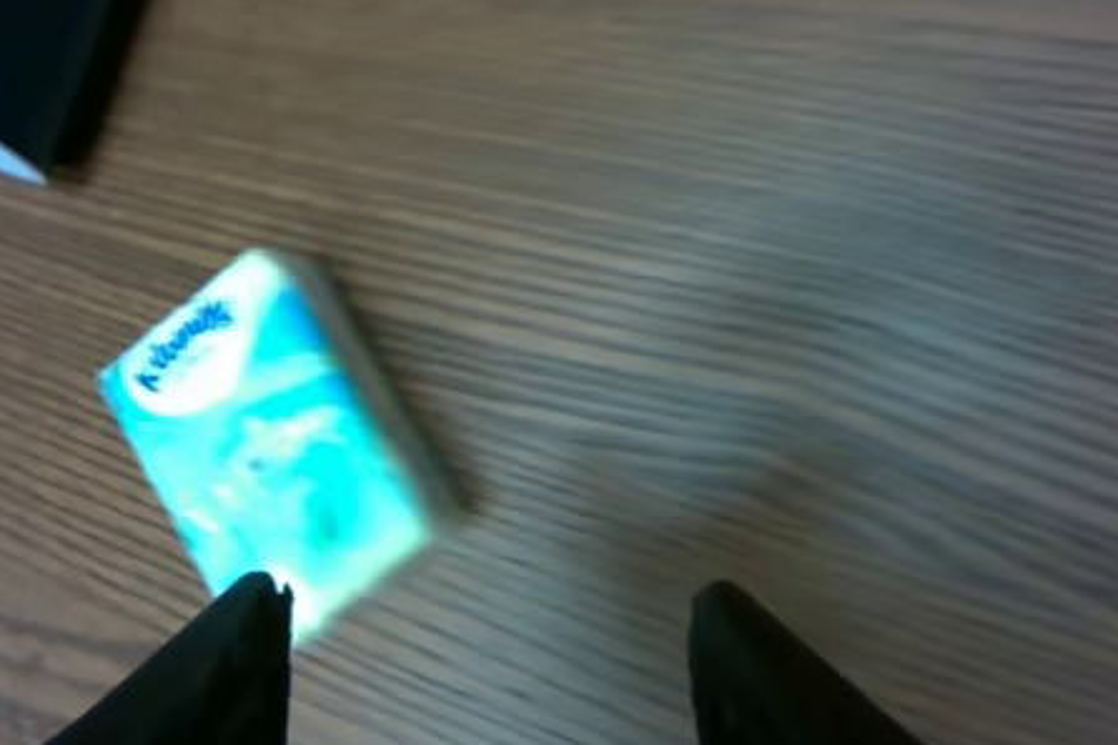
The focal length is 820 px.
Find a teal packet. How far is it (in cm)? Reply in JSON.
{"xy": [287, 462], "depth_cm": 16.6}
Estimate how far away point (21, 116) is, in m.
0.199
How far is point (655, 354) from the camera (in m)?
0.171
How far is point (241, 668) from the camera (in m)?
0.077
